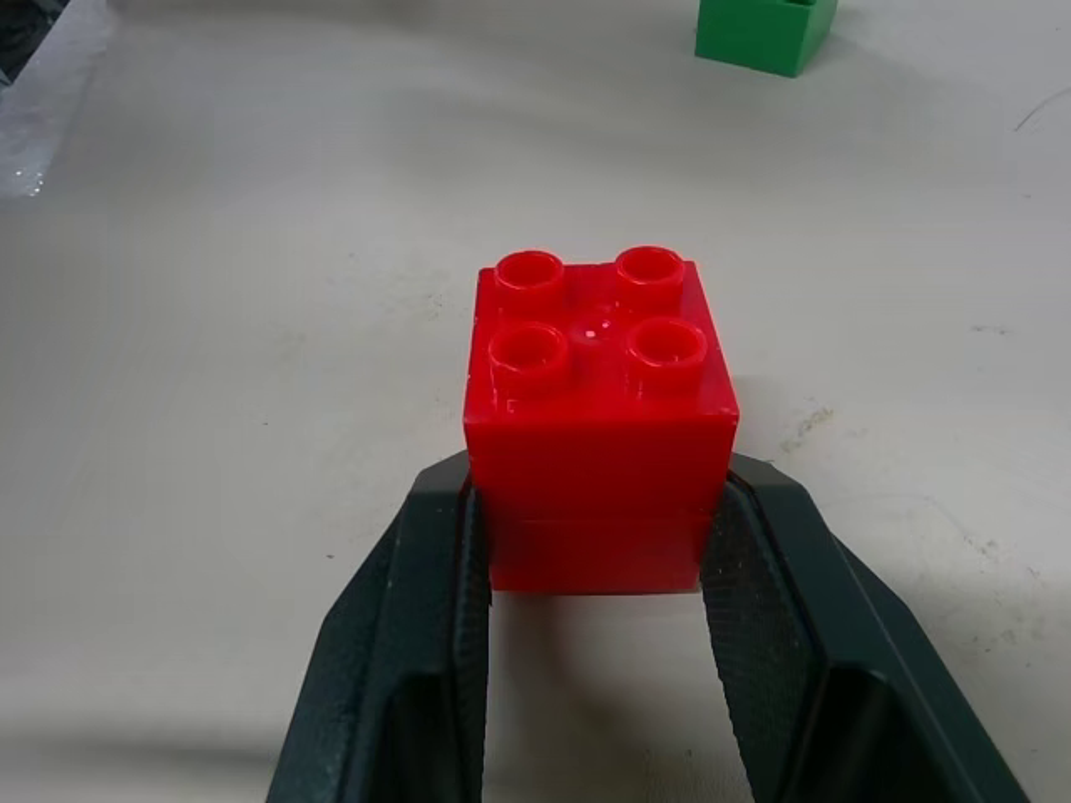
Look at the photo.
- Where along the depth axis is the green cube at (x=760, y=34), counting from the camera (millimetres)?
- 176 mm.
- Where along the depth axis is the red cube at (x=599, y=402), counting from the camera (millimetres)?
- 74 mm.
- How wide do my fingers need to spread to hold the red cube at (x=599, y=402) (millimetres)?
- 29 mm.
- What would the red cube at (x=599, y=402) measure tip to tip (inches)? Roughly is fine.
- 2 in.
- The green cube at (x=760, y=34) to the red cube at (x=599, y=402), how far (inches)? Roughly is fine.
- 6 in.
